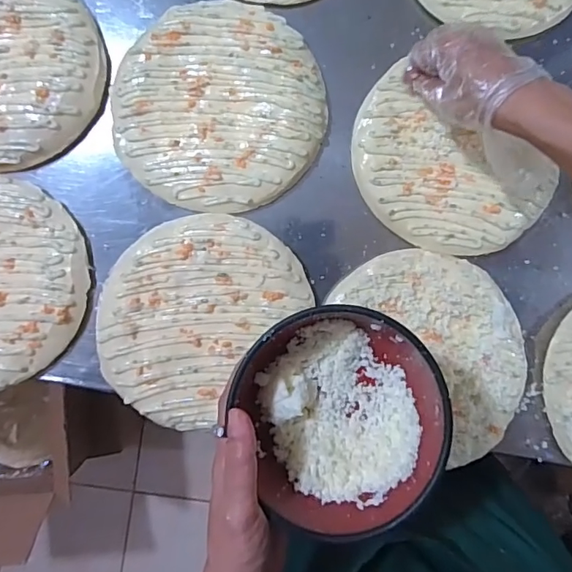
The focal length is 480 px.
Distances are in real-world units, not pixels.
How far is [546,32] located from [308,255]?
338 mm

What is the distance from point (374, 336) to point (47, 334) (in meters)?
0.311

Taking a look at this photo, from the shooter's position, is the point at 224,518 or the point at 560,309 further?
the point at 560,309

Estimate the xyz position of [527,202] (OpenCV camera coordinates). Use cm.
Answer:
(23.4, -8.4, 45.0)

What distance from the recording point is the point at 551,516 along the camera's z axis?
107.2cm

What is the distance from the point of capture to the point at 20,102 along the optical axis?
44.5cm

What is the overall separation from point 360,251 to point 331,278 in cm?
4.0

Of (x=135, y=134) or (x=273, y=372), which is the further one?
(x=135, y=134)

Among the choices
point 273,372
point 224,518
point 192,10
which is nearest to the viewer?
point 224,518

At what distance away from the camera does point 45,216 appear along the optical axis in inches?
18.47

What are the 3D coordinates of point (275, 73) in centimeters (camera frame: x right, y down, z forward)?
(-1.0, -21.1, 44.8)

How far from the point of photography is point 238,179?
460mm

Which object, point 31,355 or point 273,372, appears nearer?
point 273,372

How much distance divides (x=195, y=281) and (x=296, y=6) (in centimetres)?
29.4

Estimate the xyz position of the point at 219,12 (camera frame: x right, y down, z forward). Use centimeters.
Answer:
(-6.7, -27.3, 44.4)

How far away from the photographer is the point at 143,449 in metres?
1.324

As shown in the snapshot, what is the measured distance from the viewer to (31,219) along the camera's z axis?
1.534 ft

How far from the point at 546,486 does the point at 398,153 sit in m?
0.934

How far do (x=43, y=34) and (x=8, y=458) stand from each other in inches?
35.67

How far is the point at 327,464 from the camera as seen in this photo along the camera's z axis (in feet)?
1.210

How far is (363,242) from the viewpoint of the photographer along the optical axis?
0.484 m

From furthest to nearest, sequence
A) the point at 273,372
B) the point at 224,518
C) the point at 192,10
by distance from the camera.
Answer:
the point at 192,10 → the point at 273,372 → the point at 224,518

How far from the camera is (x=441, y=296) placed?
460 millimetres
